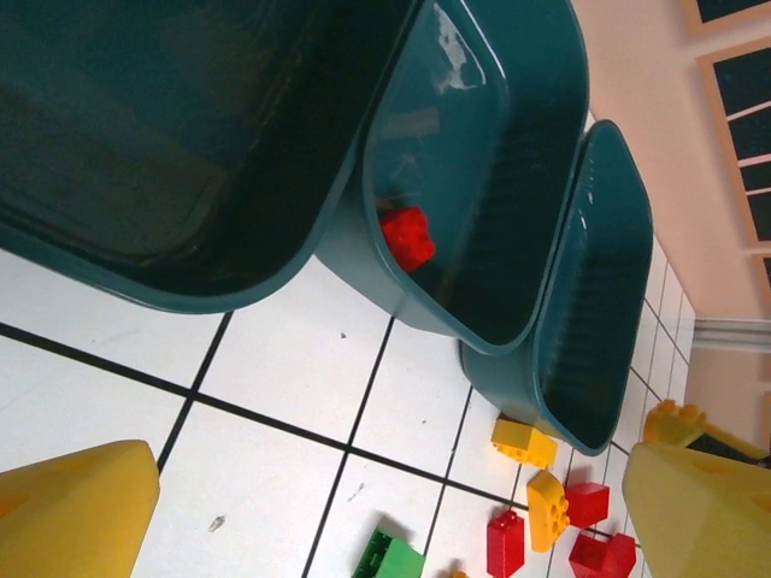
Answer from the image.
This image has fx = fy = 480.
**Question:** Tell me how much farther the gripper must advance to line up with the yellow brick at [547, 505]. Give it in centimetres.
**Answer:** 21.3cm

**Question:** in gripper frame, up/down to the yellow brick at [547, 505]? Give it in centimetres.
**Answer:** 27.1cm down

**Question:** How far do I need to slide sideways to line up with the yellow brick at [547, 505]? Give it in centimetres.
**Answer:** 13.8cm right

